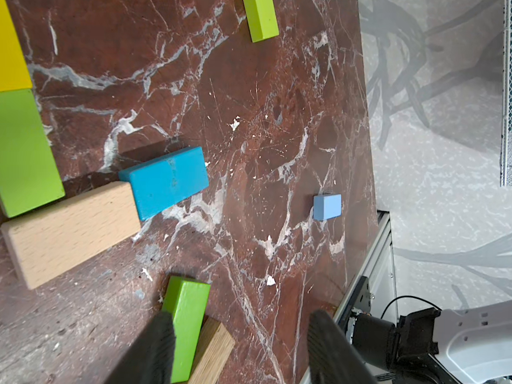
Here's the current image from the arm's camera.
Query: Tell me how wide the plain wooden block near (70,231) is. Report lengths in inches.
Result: 1.2
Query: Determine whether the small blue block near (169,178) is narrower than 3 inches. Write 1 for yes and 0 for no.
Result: 1
